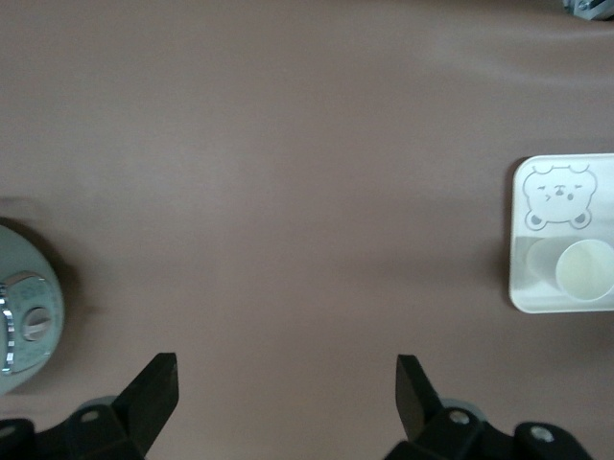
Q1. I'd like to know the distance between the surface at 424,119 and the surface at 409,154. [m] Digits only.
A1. 0.052

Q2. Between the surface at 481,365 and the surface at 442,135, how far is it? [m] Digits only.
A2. 0.340

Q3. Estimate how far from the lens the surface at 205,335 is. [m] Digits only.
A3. 0.541

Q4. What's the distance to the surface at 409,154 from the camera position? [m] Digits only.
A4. 0.510

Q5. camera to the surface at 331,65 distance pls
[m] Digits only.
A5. 0.496

